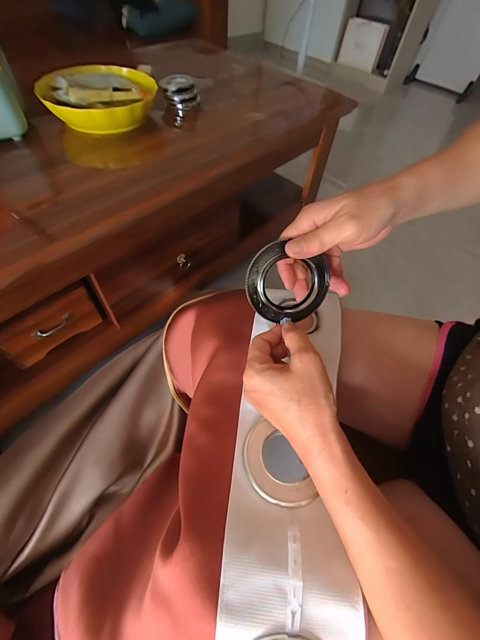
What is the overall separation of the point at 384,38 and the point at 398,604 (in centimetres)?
296.1

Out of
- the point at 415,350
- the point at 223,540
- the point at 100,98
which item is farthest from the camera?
the point at 100,98

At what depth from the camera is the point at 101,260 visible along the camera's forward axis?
21.52 inches

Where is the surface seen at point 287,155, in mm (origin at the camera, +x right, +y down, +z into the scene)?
(125, -432, 777)

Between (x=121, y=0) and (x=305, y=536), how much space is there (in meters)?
2.160

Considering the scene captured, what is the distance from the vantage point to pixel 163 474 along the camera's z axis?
522mm

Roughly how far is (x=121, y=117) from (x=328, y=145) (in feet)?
1.886

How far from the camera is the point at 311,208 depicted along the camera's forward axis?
10.37 inches

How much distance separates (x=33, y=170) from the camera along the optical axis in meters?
0.584

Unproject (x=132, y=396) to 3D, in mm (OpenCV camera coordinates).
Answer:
(-225, 162, 622)

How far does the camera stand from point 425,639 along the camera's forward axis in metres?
0.172

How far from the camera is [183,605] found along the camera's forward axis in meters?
0.212

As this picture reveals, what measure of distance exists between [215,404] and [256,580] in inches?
5.43

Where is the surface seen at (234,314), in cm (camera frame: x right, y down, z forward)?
(-0.6, -0.7, 35.0)

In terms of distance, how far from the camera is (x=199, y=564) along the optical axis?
21.5 cm

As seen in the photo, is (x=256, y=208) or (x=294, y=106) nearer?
(x=294, y=106)

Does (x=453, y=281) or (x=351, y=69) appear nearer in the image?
(x=453, y=281)

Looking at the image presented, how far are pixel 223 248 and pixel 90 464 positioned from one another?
0.594m

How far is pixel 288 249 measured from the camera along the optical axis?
25.8 centimetres

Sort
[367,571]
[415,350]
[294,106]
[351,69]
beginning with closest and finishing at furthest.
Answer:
[367,571] → [415,350] → [294,106] → [351,69]

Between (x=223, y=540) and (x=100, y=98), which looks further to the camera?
(x=100, y=98)

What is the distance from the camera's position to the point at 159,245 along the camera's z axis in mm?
647

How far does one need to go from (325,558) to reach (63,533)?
0.486m
